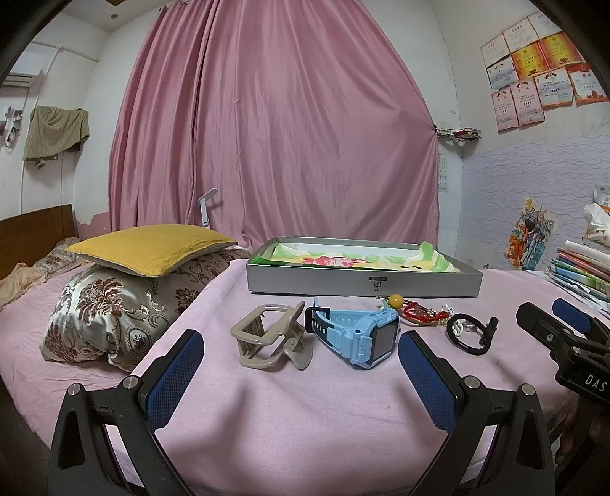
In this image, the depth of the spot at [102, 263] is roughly 0.442 meters.
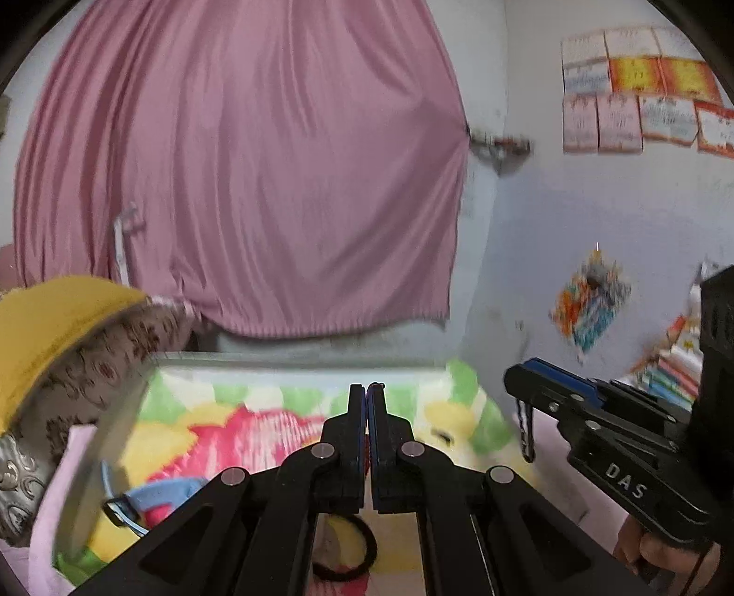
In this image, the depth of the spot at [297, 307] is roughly 1.268 meters.
